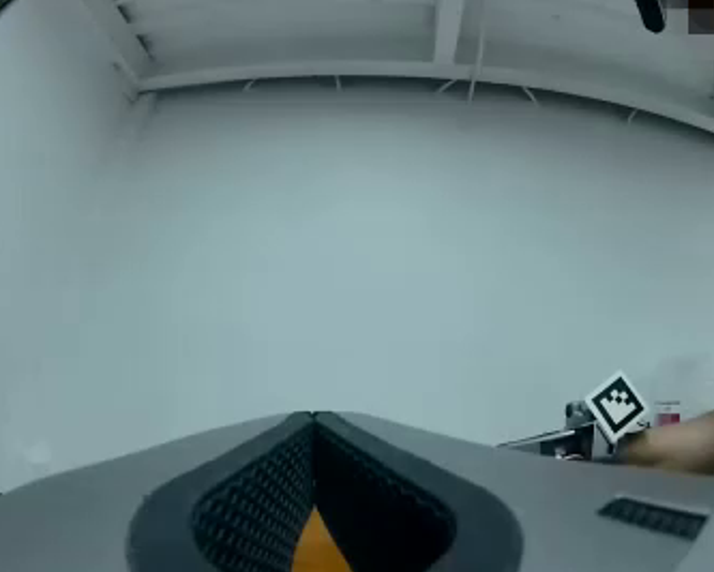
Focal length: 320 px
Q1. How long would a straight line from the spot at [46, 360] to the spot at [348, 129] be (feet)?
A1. roughly 6.5 feet

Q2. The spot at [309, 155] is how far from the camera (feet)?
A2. 4.8 feet from the camera.

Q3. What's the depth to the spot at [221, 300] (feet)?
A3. 4.3 feet.

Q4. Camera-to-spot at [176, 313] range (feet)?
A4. It's about 4.2 feet away.

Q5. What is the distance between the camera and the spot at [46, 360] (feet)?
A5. I'd say 4.0 feet.

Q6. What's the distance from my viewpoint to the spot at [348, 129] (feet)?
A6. Approximately 4.9 feet.

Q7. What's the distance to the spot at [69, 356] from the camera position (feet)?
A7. Somewhere near 4.0 feet.

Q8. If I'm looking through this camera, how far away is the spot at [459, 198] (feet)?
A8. Maybe 4.5 feet.

